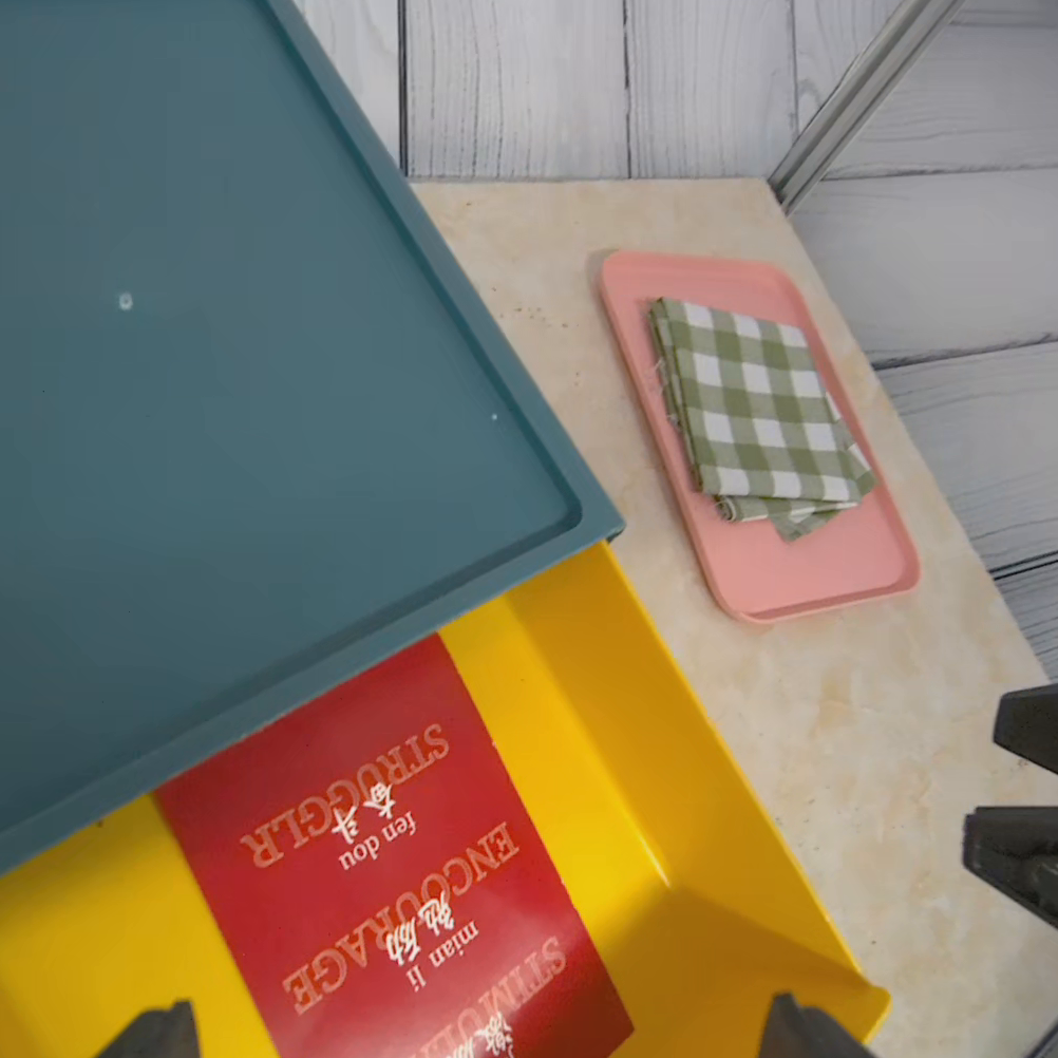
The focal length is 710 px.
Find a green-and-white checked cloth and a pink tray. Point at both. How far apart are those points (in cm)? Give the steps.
Green-and-white checked cloth: at (778, 460), depth ≈ 55.1 cm
Pink tray: at (771, 579), depth ≈ 52.5 cm
Difference in the image plane ≈ 8.9 cm
Depth difference = 55.1 − 52.5 = 2.6 cm
Distance = √(difference in the image plane² + depth difference²) = √(8.9² + 2.6²) = 9.3 cm
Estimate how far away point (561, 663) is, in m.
0.25
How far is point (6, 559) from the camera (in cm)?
14.2
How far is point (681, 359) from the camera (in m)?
0.55
